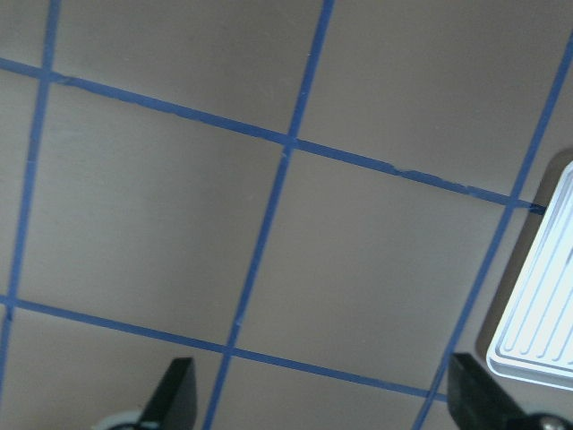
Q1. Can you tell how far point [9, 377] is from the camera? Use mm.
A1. 464 millimeters

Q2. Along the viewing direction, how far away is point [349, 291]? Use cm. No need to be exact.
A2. 45 centimeters

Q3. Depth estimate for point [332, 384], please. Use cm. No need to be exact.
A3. 48 centimeters

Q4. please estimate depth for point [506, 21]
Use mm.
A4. 388 millimeters

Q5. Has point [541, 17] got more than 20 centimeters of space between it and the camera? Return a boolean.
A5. True

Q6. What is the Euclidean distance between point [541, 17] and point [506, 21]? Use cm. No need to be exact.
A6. 3 centimeters

